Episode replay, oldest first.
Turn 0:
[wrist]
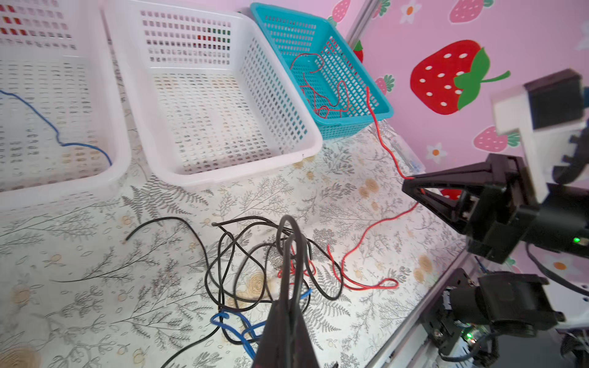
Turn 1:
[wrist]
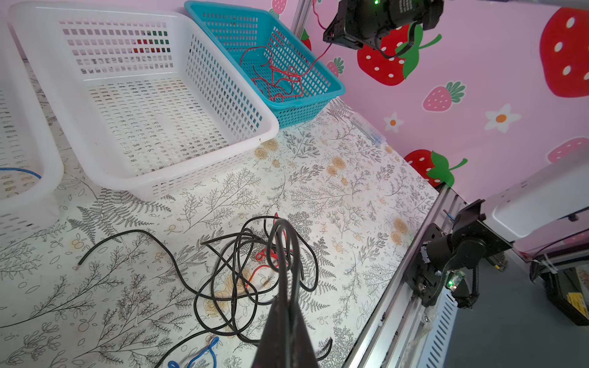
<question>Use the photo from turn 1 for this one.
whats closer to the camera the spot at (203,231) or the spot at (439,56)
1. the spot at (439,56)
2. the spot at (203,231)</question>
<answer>2. the spot at (203,231)</answer>
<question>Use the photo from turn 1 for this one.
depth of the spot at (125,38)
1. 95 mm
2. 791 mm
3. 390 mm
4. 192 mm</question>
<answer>3. 390 mm</answer>
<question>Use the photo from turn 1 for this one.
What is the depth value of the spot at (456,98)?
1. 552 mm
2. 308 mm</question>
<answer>1. 552 mm</answer>
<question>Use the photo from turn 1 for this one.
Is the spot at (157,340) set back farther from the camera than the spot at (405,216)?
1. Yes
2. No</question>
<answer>2. No</answer>
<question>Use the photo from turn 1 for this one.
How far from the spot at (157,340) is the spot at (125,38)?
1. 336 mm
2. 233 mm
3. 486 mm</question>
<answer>3. 486 mm</answer>
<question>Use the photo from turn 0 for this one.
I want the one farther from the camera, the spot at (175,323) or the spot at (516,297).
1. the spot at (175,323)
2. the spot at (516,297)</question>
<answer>2. the spot at (516,297)</answer>
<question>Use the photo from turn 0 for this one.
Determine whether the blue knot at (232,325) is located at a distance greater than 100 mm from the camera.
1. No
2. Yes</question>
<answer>2. Yes</answer>
